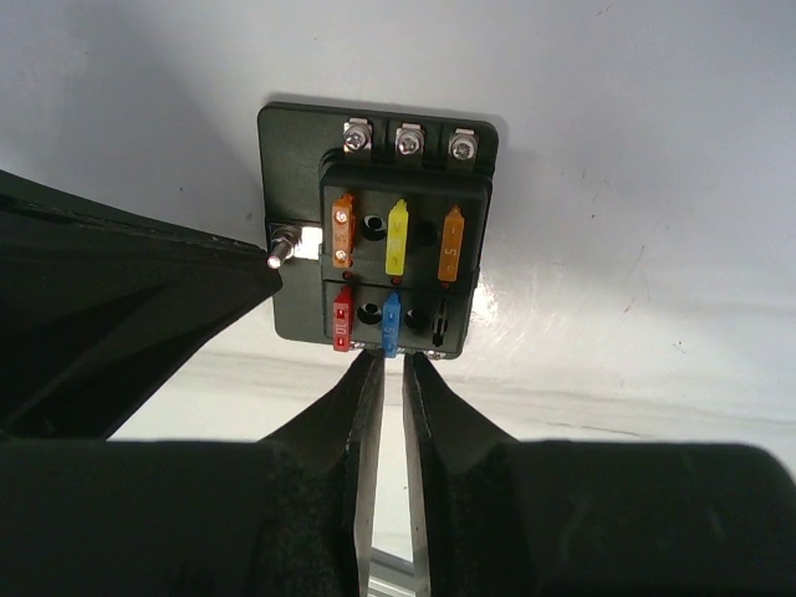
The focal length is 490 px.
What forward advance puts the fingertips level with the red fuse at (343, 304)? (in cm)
The red fuse at (343, 304) is 1.1 centimetres ahead.
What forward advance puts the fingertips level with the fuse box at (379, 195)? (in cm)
The fuse box at (379, 195) is 2.6 centimetres ahead.
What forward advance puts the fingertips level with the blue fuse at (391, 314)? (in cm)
The blue fuse at (391, 314) is 0.8 centimetres ahead.
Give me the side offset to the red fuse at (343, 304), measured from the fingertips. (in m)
From here, 0.012 metres to the left.
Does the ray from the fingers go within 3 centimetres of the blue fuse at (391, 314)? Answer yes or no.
Yes
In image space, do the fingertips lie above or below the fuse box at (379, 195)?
The fingertips appear below the fuse box at (379, 195) in the 2D image.
